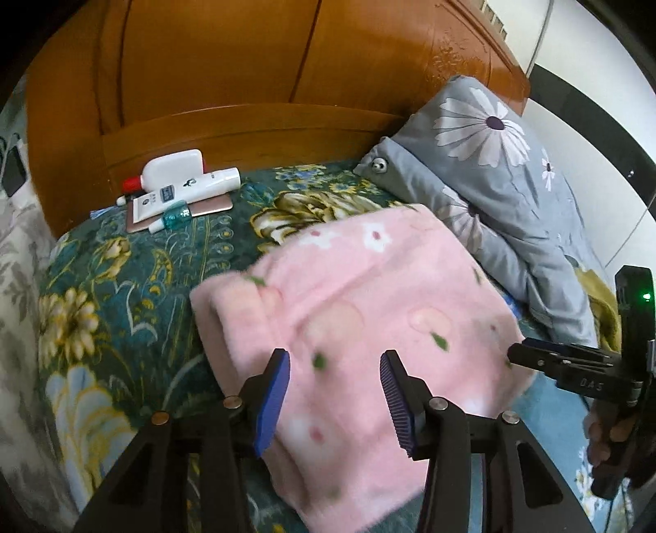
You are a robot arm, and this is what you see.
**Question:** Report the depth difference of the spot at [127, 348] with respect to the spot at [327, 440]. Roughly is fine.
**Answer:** Along the optical axis, the spot at [127, 348] is offset behind the spot at [327, 440] by 4 centimetres.

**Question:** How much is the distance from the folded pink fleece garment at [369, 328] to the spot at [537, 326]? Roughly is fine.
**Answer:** The vector from the folded pink fleece garment at [369, 328] to the spot at [537, 326] has a length of 36 centimetres.

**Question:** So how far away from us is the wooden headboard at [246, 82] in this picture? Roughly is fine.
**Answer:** The scene depth at the wooden headboard at [246, 82] is 25 centimetres.

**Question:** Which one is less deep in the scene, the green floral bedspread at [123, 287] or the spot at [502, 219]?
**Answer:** Of the spot at [502, 219] and the green floral bedspread at [123, 287], the one nearer the lens is the green floral bedspread at [123, 287].

